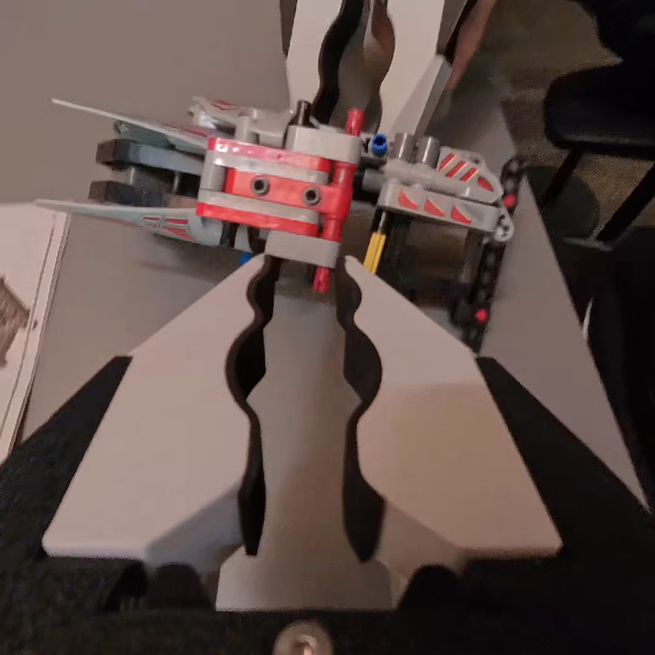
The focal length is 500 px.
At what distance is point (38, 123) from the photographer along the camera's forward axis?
0.29 metres

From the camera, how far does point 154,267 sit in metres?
0.24

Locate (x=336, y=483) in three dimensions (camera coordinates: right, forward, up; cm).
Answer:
(0.2, 19.8, -6.2)

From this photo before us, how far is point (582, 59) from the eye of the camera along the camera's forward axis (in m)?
1.49

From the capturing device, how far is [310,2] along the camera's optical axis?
8.60 inches

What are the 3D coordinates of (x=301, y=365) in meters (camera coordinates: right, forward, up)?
(-0.013, 0.221, -0.017)

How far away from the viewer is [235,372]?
9.3cm

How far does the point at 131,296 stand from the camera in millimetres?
234

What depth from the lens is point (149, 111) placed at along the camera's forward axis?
0.29 metres

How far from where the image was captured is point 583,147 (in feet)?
1.16

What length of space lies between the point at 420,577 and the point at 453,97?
303mm

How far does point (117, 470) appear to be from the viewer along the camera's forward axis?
73 mm

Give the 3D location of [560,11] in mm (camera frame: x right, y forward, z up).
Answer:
(734, 1594, 1008)
